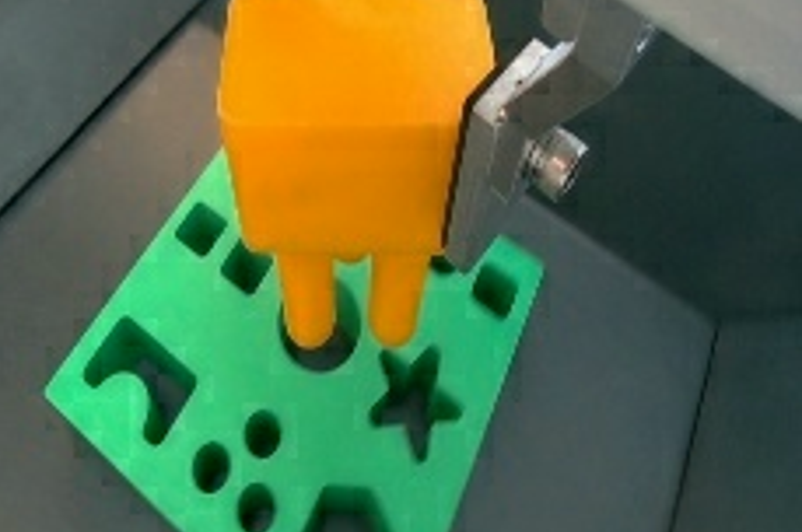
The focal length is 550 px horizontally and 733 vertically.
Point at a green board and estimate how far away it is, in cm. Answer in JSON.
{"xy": [285, 470], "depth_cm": 30.8}
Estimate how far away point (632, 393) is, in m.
0.388
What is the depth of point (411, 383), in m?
0.360
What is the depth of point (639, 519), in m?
0.353
